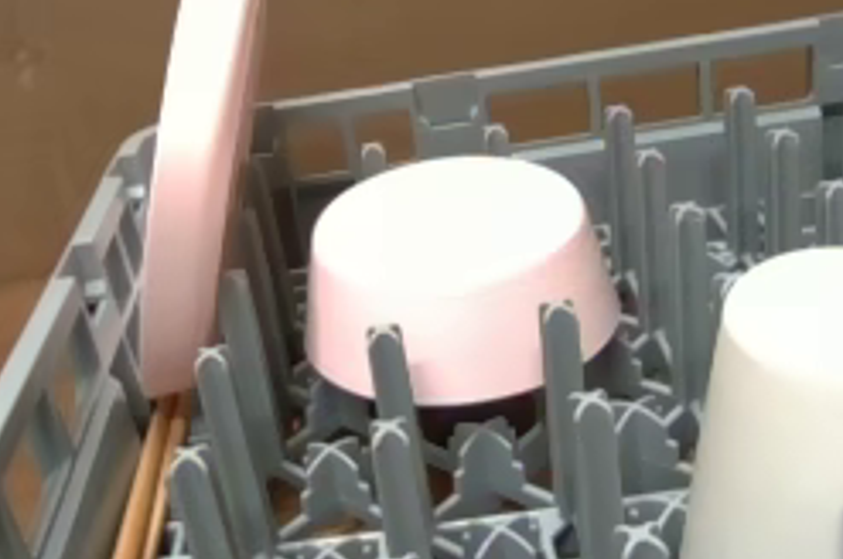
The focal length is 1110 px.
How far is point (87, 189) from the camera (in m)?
0.616
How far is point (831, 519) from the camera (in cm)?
24.9
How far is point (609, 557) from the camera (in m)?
0.301
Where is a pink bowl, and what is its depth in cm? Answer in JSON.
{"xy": [455, 243], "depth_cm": 37.8}
